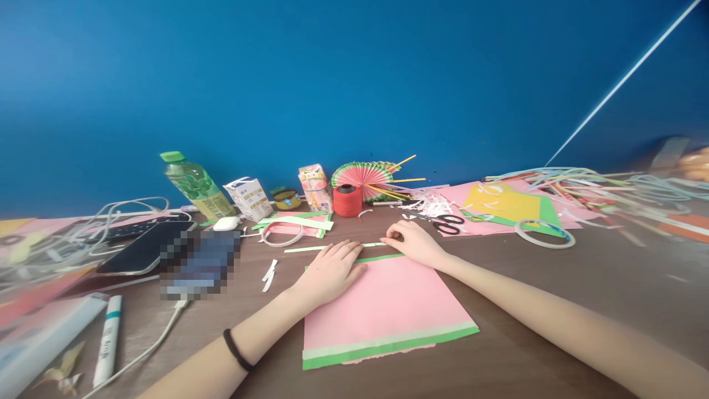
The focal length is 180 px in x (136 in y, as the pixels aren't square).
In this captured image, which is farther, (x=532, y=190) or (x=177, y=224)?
(x=532, y=190)

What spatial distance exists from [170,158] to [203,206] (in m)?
0.139

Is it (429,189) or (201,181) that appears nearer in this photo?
(201,181)

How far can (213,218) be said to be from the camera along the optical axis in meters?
0.415

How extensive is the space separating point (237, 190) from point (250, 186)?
2.9 centimetres

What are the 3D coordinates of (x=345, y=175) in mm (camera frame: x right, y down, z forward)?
(-7, -78, 409)

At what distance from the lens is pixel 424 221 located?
405 millimetres

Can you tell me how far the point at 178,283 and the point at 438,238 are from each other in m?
0.472

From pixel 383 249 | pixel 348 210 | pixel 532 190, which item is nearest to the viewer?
pixel 383 249

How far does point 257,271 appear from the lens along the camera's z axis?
0.304 m

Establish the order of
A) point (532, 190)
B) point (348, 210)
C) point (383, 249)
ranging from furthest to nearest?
1. point (532, 190)
2. point (348, 210)
3. point (383, 249)

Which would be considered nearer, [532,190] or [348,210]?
[348,210]

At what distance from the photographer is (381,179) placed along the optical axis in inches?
16.22

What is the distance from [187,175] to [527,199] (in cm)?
77.5

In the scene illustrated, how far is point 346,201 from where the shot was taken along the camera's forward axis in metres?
0.394

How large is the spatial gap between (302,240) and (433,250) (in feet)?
0.810

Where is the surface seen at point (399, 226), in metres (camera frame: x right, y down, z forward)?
(0.098, 0.065, 0.339)

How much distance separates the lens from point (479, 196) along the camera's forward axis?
0.471 m

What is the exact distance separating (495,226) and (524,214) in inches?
3.71

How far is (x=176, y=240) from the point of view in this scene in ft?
1.116

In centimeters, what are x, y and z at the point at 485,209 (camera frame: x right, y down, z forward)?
(33.0, 2.7, 42.6)

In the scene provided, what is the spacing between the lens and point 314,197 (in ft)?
1.446

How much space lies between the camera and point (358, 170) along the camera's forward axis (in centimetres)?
38.9
